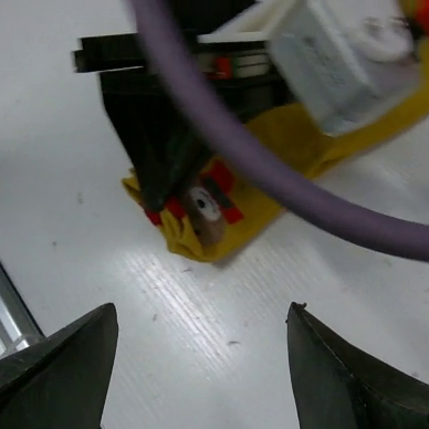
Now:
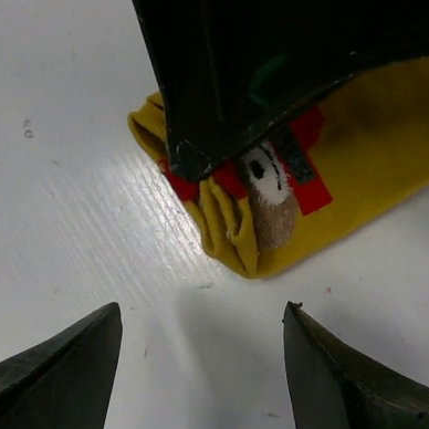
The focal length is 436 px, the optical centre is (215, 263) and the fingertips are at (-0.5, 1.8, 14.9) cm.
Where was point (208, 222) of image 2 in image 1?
[167, 234]
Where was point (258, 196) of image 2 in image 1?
[202, 217]
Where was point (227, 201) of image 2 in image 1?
[176, 220]
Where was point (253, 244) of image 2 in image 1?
[196, 242]
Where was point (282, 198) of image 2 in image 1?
[216, 217]
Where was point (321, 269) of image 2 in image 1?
[248, 258]
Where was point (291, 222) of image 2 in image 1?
[223, 229]
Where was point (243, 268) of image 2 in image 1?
[195, 256]
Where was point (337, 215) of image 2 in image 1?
[249, 223]
